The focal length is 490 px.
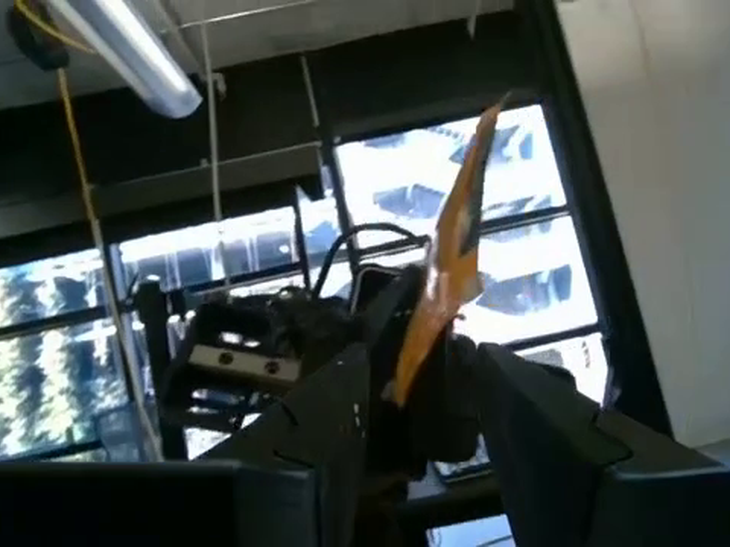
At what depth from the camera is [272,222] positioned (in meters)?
3.28

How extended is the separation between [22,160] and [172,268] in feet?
3.58

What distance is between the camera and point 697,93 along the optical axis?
8.906ft

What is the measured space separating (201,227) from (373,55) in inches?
63.64

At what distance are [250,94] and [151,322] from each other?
2633 millimetres

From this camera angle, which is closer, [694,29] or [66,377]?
[694,29]

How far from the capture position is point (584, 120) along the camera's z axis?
555mm

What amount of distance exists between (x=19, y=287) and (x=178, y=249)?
1016 mm

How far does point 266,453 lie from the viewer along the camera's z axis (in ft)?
0.19

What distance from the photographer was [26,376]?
3158mm

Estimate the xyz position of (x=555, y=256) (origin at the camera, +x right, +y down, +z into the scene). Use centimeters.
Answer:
(130.7, -12.0, 331.8)

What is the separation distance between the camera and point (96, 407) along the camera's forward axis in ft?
10.30

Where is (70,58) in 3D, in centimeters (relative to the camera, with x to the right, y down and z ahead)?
(-161.4, -118.2, 275.0)

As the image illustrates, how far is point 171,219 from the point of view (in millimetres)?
3193

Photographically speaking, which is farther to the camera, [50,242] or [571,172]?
[50,242]

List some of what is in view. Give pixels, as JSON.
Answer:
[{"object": "wrapper", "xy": [447, 260]}]

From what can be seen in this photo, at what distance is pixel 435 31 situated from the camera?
10.920 feet

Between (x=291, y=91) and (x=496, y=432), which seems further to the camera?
(x=291, y=91)
